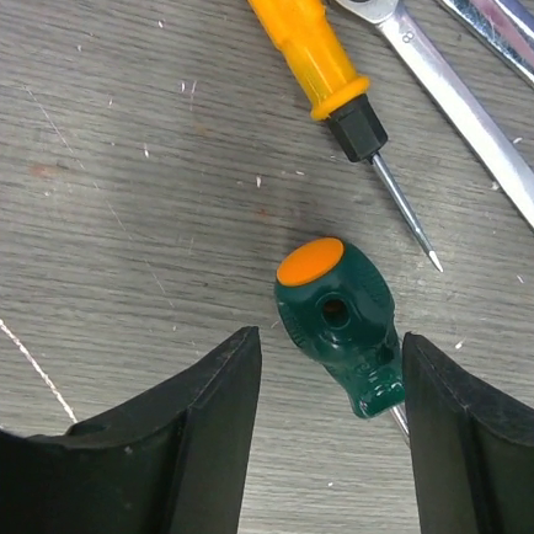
tool tip to the green-handled screwdriver at pixel column 334, row 300, distance please
(in m) A rough figure will do. Answer in JSON.
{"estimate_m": 0.02}

What is the forward (approach-axis) distance from the jaw tips to the flat-blade screwdriver at pixel column 293, row 20? (in m) A rough figure will do. Answer in JSON.
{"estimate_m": 0.05}

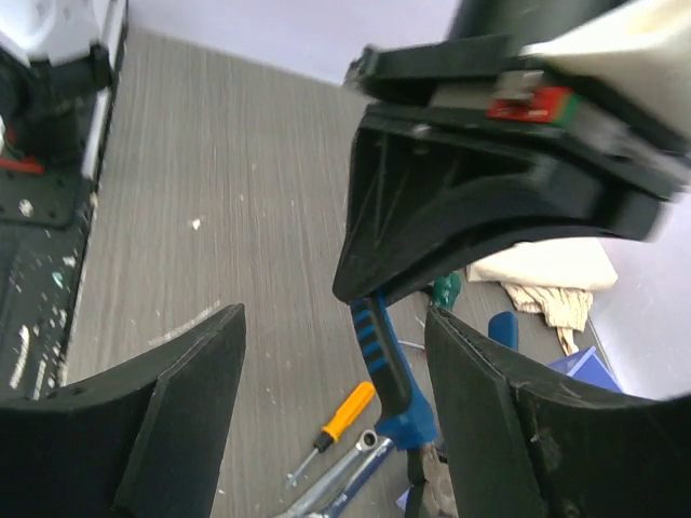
tool tip to the screwdriver at pixel column 361, row 396, distance please
(in m) A rough figure will do. Answer in JSON.
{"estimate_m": 0.30}

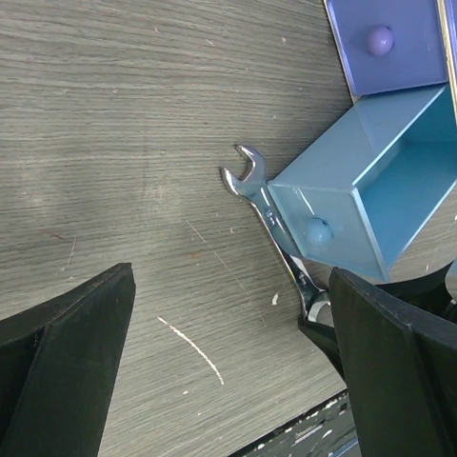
tool tip to the silver spanner at pixel column 249, row 188, distance please
(in m) A rough figure will do. Answer in JSON.
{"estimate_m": 0.12}

